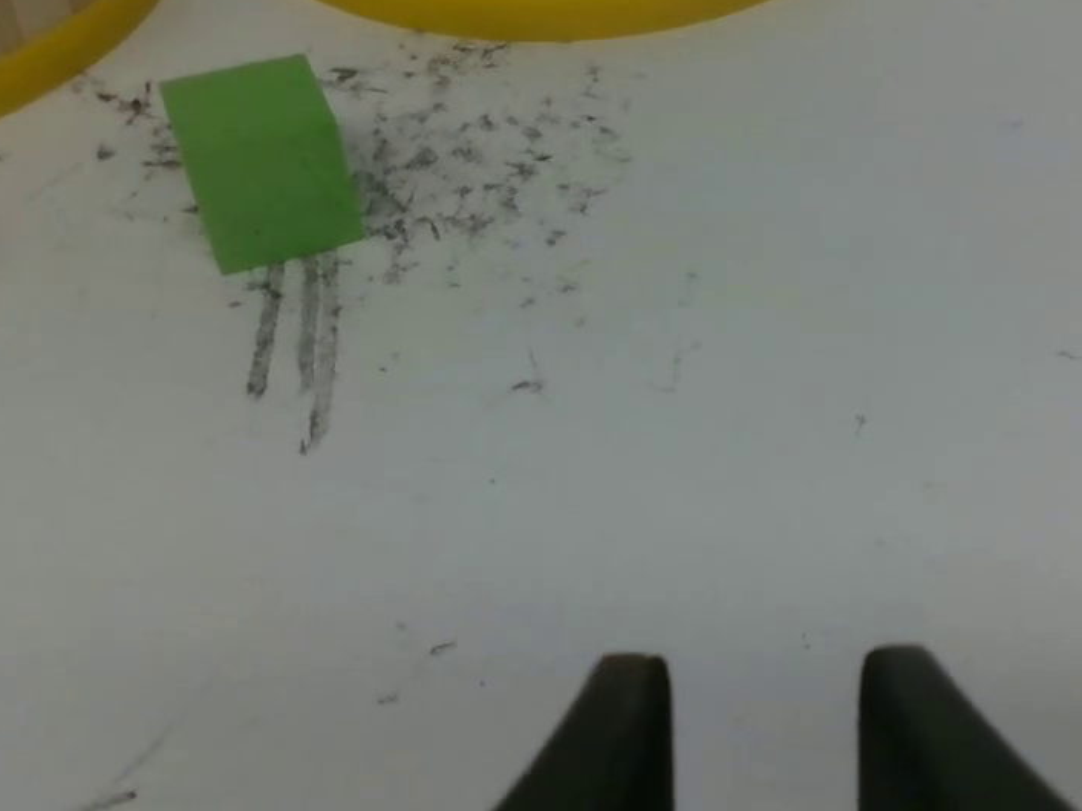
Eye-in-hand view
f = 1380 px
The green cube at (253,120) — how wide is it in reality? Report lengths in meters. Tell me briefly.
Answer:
The breadth of the green cube at (253,120) is about 0.035 meters.
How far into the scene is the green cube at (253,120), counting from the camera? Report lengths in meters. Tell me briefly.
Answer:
Seen from the camera, the green cube at (253,120) lies at a depth of 0.319 meters.
